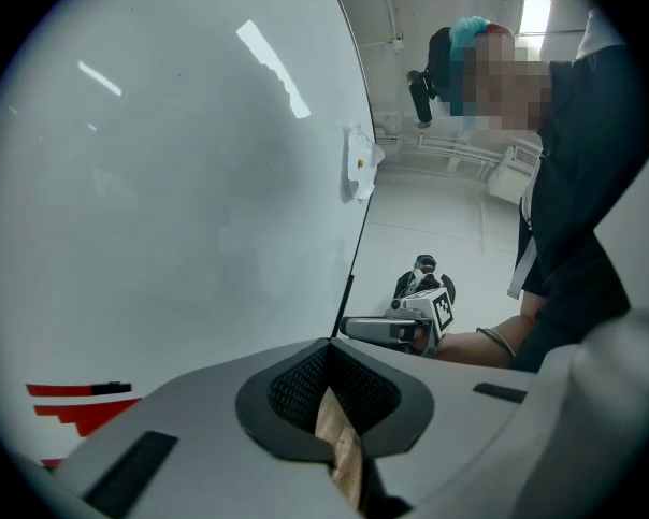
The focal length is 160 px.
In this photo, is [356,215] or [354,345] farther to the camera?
[356,215]

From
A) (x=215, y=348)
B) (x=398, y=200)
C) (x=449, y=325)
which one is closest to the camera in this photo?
(x=215, y=348)

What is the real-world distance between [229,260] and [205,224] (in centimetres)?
4.9

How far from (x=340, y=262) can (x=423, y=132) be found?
87.38 inches

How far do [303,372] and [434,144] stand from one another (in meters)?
2.592

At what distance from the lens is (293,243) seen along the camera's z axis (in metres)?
0.269

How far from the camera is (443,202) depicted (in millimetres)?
1931

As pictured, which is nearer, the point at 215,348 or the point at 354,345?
the point at 354,345

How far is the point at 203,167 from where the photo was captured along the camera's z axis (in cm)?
11.4

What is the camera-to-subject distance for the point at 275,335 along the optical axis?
279 mm

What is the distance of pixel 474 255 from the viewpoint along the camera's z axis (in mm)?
1679

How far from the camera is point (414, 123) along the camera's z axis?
1260 mm

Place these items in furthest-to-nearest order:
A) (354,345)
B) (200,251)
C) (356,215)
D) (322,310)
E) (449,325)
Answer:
(356,215)
(322,310)
(449,325)
(200,251)
(354,345)

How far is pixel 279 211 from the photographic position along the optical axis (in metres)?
0.219

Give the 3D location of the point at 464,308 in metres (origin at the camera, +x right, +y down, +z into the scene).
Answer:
(1.749, 0.628, 1.604)

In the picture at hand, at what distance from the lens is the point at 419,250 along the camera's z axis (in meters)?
1.929

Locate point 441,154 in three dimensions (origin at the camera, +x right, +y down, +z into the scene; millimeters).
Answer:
(1574, -1429, 1671)

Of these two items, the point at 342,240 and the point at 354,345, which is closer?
the point at 354,345

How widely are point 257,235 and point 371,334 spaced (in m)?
0.194

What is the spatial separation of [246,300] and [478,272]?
2.538 m

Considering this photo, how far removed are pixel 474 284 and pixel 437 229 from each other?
2.861ft

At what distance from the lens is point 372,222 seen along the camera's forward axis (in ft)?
7.257

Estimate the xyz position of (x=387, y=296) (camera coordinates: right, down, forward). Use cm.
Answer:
(79.3, 46.5, 194.8)
